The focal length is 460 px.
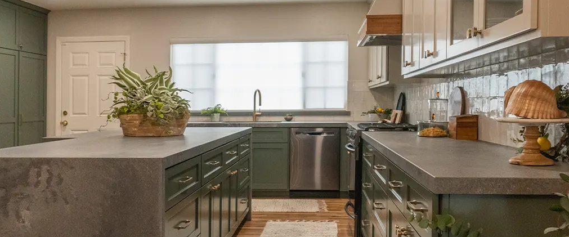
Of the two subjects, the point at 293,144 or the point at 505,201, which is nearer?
the point at 505,201

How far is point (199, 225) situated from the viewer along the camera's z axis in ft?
7.72

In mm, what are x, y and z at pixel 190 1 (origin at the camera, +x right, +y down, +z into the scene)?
(-1172, -1460, 5668)

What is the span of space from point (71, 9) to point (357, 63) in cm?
387

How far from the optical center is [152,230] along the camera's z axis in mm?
1717

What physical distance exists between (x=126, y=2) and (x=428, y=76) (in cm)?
396

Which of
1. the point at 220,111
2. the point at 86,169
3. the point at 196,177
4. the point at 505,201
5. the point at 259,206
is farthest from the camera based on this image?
the point at 220,111

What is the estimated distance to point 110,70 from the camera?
6120 millimetres

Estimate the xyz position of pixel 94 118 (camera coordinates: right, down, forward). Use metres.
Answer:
(-2.57, 0.00, 6.13)

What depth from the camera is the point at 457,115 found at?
2916 millimetres

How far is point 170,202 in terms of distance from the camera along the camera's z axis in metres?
1.84

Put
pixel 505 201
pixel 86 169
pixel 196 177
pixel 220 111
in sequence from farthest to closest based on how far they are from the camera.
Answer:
pixel 220 111 → pixel 196 177 → pixel 86 169 → pixel 505 201

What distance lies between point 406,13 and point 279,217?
2.19 meters

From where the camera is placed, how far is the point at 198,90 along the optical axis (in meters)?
6.04

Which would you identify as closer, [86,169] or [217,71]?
[86,169]

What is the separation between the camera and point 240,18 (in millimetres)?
5911

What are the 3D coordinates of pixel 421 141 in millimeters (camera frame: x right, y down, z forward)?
(748, 123, 2531)

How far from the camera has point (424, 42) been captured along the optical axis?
8.65 feet

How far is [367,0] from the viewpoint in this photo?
222 inches

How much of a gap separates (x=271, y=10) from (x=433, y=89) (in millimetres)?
2800

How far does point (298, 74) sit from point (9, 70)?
11.5 feet

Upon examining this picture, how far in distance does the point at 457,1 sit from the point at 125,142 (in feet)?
5.74

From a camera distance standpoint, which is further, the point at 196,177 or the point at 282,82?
the point at 282,82
